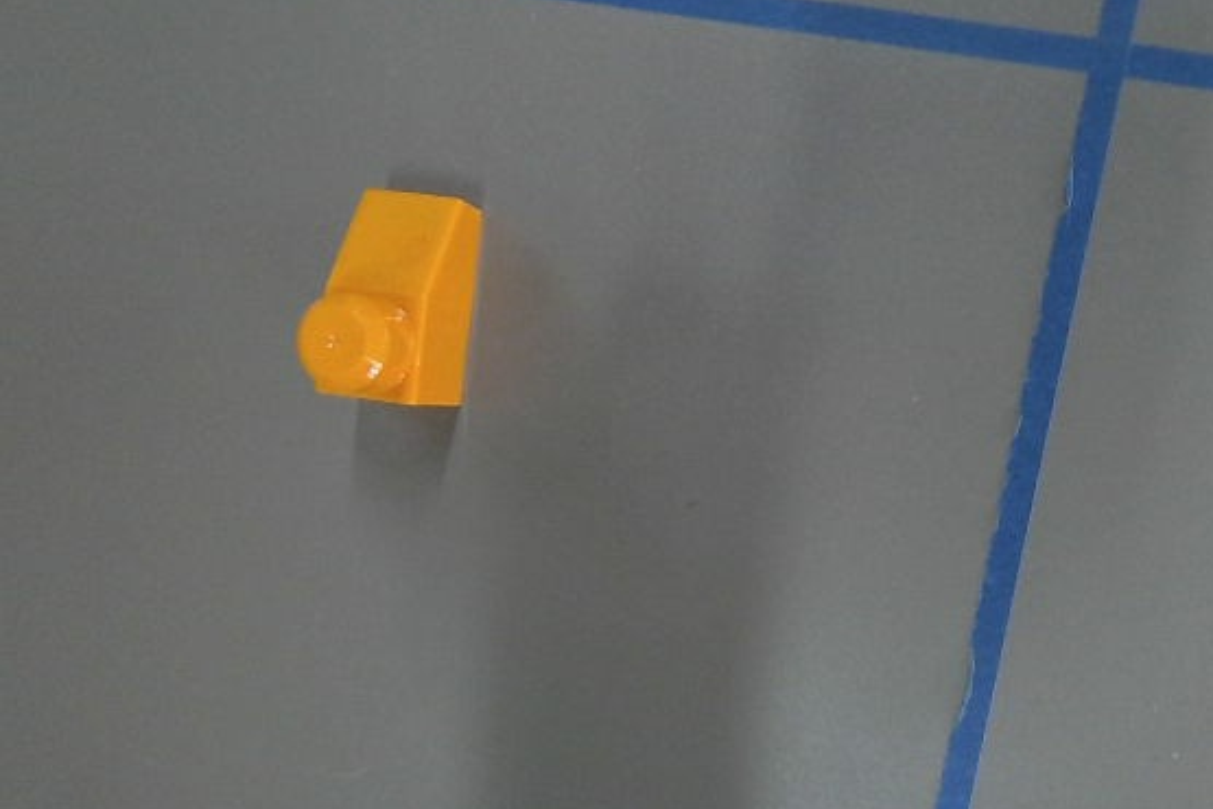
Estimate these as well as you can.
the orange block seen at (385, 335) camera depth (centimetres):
27.8
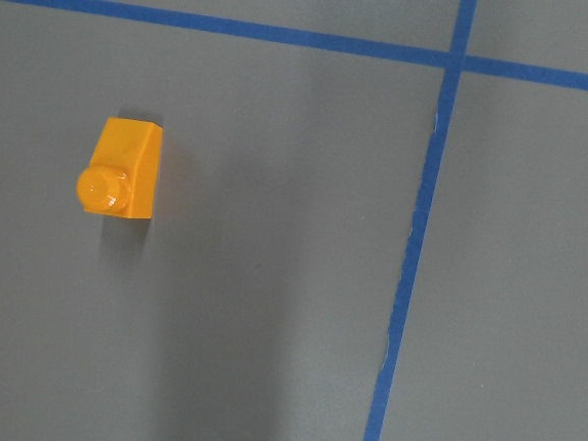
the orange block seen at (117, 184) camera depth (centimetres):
28.1
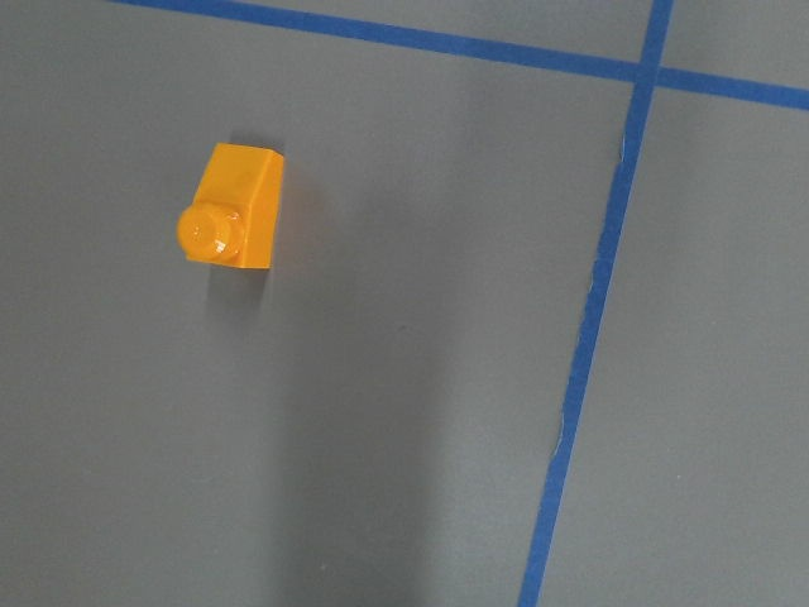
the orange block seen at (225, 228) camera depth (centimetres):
27.8
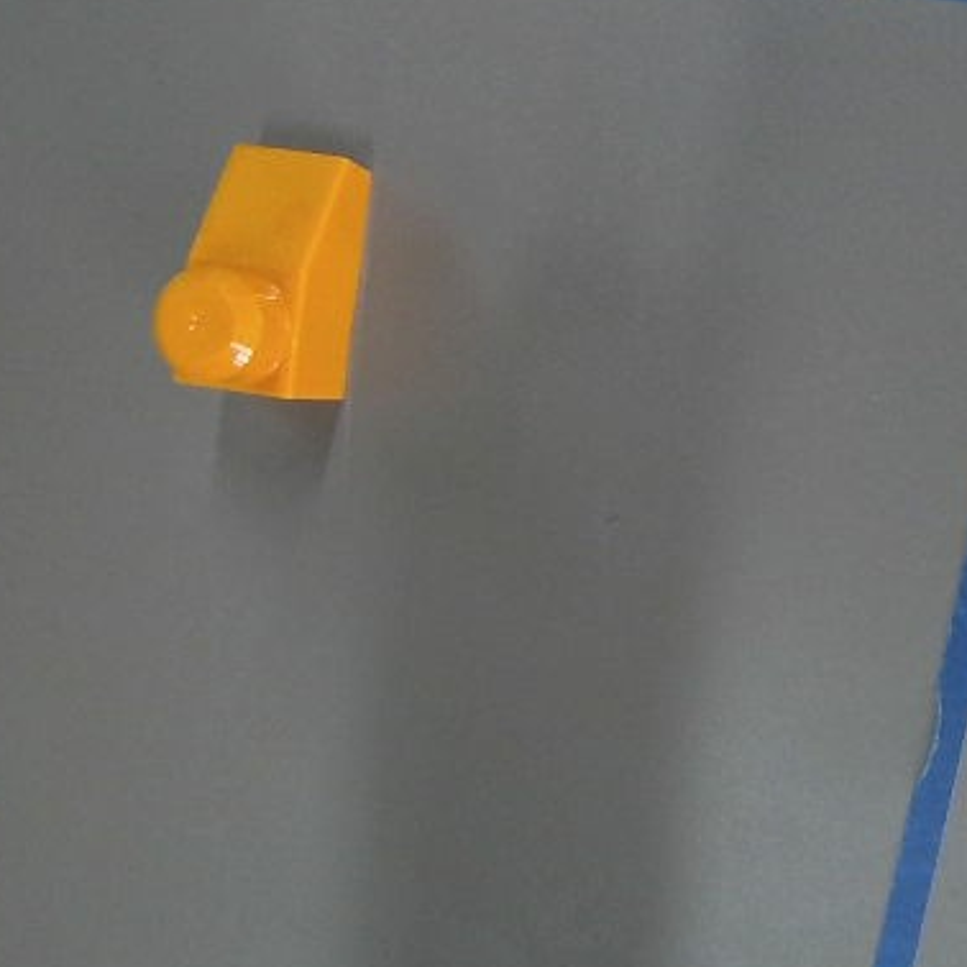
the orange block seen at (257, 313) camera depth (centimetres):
27.8
